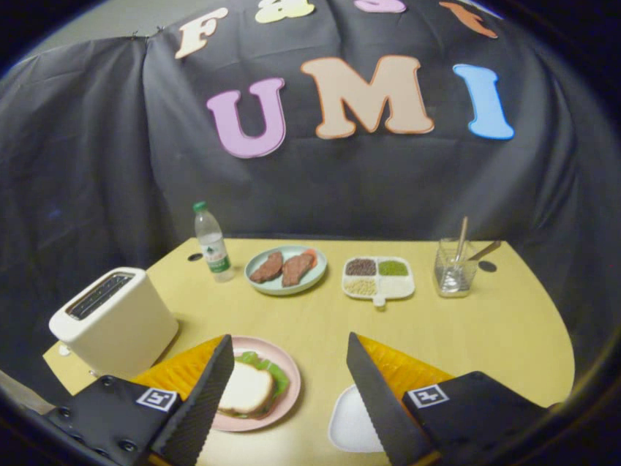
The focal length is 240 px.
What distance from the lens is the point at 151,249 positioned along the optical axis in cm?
83.0

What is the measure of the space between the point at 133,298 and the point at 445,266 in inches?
22.54

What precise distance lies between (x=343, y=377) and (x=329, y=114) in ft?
2.278

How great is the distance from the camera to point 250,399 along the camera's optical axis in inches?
9.26

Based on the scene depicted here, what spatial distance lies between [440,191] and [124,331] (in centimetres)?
82.1

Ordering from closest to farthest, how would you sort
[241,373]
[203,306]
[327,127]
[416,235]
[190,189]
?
1. [241,373]
2. [203,306]
3. [327,127]
4. [416,235]
5. [190,189]

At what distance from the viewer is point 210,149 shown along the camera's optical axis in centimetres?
72.7

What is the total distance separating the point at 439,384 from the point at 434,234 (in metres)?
0.716

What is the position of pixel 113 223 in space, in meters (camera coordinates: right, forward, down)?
(-0.723, 0.662, -0.053)

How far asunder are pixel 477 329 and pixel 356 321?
24.6 cm

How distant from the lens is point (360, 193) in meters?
0.694

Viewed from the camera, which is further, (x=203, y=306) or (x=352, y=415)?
(x=203, y=306)

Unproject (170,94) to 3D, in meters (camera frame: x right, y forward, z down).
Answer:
(-0.509, 0.634, -0.609)

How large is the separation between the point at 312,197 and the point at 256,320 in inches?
18.10

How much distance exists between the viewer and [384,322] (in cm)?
40.9

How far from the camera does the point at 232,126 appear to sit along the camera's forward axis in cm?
67.1

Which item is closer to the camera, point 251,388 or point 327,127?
point 251,388

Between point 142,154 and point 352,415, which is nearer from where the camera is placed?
point 352,415

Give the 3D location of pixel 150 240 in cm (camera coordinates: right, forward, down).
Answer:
(-65.5, 82.7, 2.6)

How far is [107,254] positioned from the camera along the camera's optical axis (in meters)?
0.638

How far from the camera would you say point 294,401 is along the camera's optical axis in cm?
24.2

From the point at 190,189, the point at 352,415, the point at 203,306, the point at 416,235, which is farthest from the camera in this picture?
the point at 190,189

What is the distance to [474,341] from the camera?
0.313 metres
